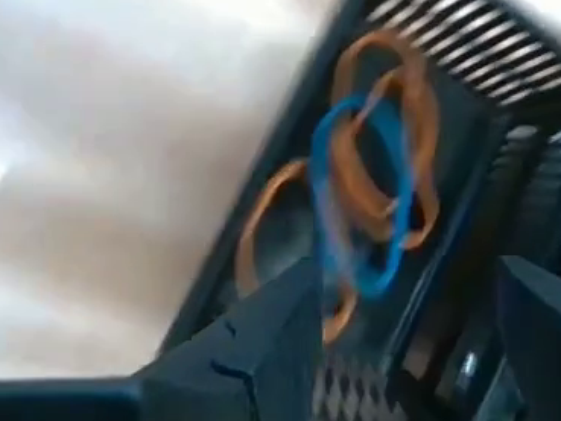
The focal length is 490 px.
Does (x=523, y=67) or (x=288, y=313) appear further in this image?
(x=523, y=67)

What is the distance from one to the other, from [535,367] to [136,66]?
0.168m

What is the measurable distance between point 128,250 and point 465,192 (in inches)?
5.68

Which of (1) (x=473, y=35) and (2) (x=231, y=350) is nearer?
(2) (x=231, y=350)

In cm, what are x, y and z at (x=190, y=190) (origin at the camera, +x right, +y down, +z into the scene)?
(-3.3, -0.8, 20.0)

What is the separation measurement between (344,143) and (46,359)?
138mm

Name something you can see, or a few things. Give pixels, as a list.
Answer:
- black mesh basket (484, 84)
- blue band (403, 204)

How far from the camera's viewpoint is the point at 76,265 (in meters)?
0.197

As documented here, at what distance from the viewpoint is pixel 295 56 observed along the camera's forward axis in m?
0.201

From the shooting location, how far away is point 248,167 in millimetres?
203

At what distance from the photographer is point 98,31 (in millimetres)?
188

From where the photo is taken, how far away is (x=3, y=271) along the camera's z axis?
19.3cm

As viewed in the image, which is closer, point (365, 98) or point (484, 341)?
point (484, 341)

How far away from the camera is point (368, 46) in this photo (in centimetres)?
20.1

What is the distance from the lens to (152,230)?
0.200m

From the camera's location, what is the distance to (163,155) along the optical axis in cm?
19.7

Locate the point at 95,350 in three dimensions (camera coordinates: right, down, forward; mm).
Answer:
(-67, 52, 202)

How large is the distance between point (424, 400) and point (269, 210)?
9.9 cm
